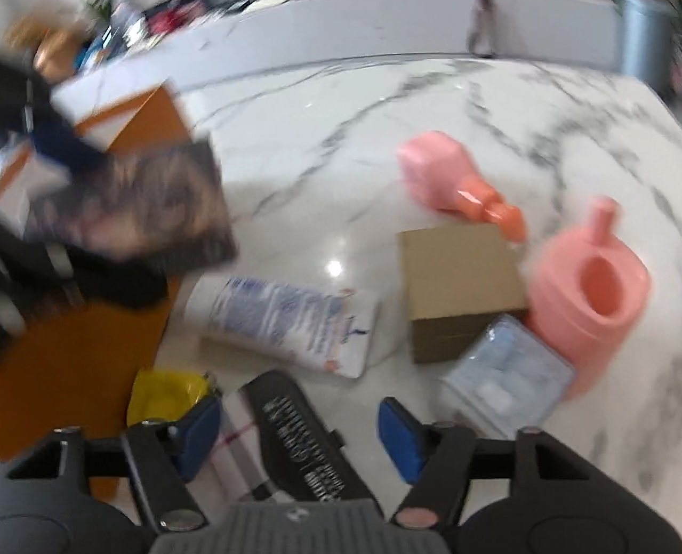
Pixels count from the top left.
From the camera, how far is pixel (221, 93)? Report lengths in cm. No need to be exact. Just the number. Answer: 53
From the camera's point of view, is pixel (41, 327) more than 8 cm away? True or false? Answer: true
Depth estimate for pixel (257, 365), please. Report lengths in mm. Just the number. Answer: 227
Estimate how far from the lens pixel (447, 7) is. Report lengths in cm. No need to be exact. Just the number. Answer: 129
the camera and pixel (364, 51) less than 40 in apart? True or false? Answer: false
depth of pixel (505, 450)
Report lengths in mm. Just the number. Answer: 81
